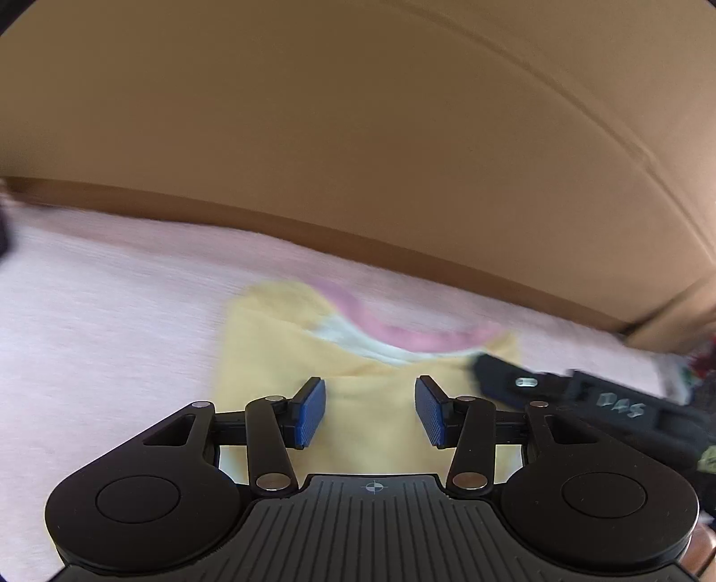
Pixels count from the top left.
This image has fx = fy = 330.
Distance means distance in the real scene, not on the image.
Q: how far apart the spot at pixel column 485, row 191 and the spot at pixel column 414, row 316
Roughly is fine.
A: approximately 95 mm
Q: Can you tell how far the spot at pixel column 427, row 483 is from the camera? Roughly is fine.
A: approximately 61 mm
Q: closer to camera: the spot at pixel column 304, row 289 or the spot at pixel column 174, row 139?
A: the spot at pixel column 174, row 139
